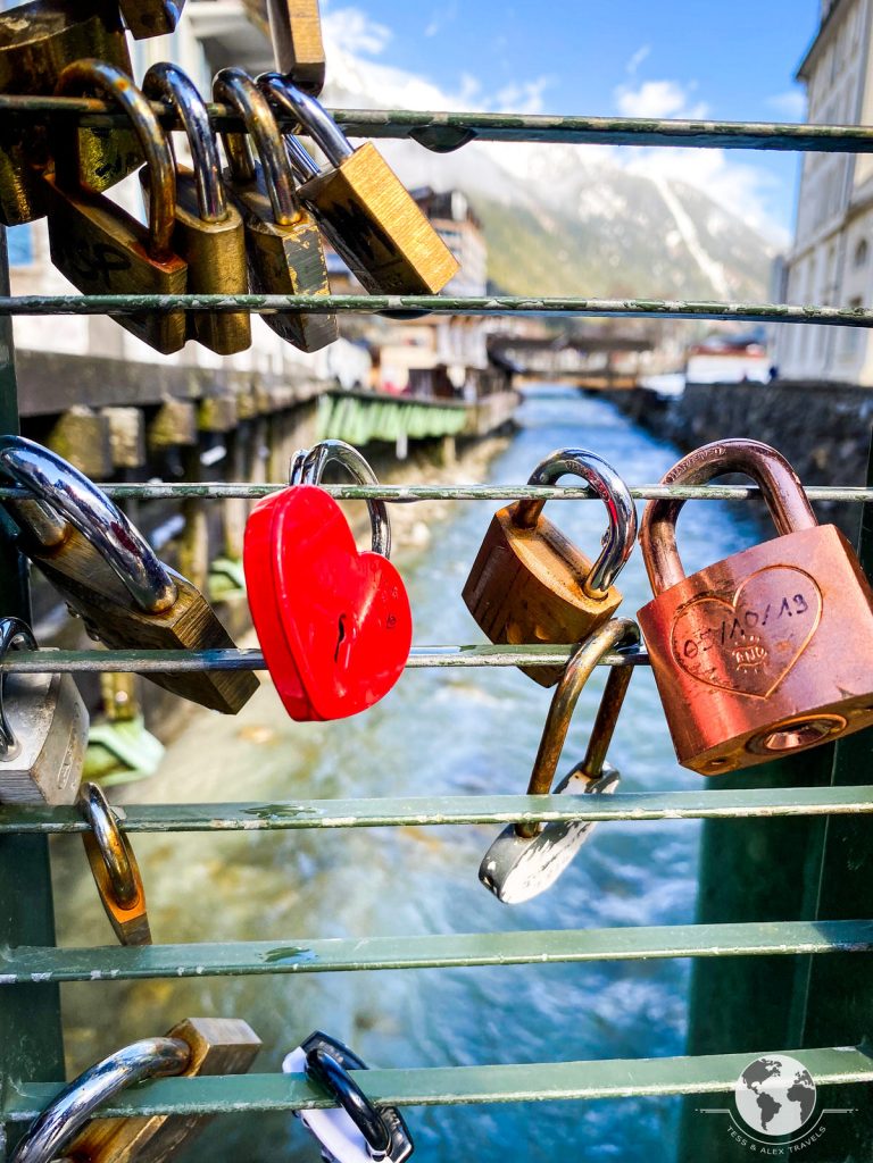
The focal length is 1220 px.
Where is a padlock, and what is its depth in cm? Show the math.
Pixel: (109, 227)
Edge pixels: (84, 61), (149, 345)
Size in the image = sqrt((149 - 84)^2 + (345 - 61)^2) = 291 px
True size ≈ 5.6 cm
Depth = focal length * true size / size in the image = 1220 * 5.6 / 291 = 23.5 cm
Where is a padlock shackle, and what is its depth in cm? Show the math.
Pixel: (570, 701)
Edge pixels: (523, 836), (625, 618)
Size in the image = sqrt((625 - 523)^2 + (836 - 618)^2) = 241 px
True size ≈ 4.8 cm
Depth = focal length * true size / size in the image = 1220 * 4.8 / 241 = 24.3 cm
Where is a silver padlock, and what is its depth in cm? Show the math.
Pixel: (592, 776)
Edge pixels: (514, 904), (625, 618)
Size in the image = sqrt((625 - 514)^2 + (904 - 618)^2) = 307 px
True size ≈ 6.4 cm
Depth = focal length * true size / size in the image = 1220 * 6.4 / 307 = 25.4 cm
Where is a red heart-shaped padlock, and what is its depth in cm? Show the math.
Pixel: (323, 607)
Edge pixels: (283, 490), (357, 711)
Size in the image = sqrt((357 - 283)^2 + (711 - 490)^2) = 233 px
True size ≈ 4.0 cm
Depth = focal length * true size / size in the image = 1220 * 4.0 / 233 = 20.9 cm
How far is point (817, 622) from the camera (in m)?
0.210
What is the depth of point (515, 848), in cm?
25.0
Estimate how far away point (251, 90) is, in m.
0.224
